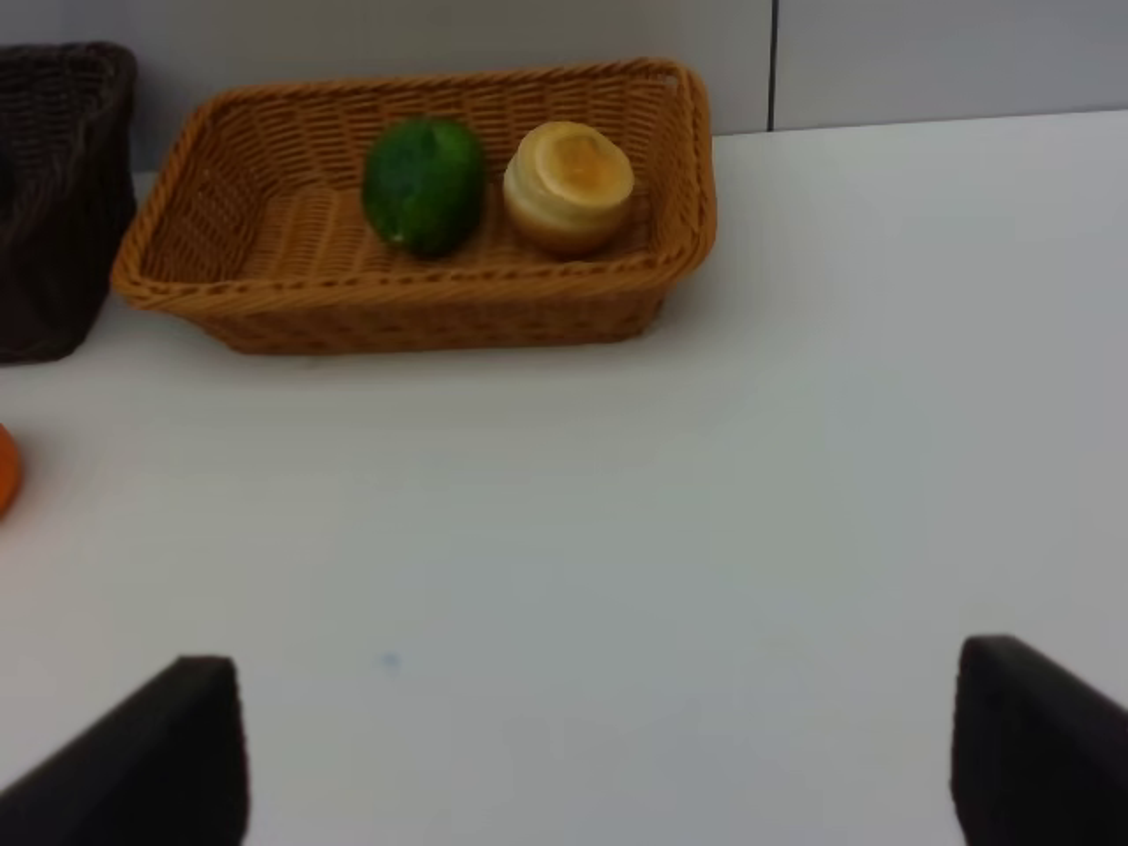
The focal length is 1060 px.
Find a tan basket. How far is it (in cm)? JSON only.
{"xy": [252, 245], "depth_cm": 61.6}
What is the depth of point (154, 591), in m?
0.471
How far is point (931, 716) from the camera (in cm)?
38.7
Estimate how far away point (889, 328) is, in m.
0.528
